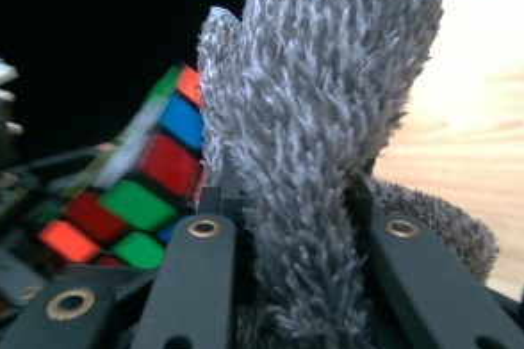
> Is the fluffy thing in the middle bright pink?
No, it's grey.
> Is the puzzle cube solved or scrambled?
The puzzle cube is scrambled, with mixed colours on one face.
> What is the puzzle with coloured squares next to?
It is next to a fuzzy grey object.
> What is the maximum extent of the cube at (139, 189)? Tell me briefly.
0.017 m end to end.
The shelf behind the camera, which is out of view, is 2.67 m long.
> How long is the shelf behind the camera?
The shelf behind the camera is 2.67 m long.
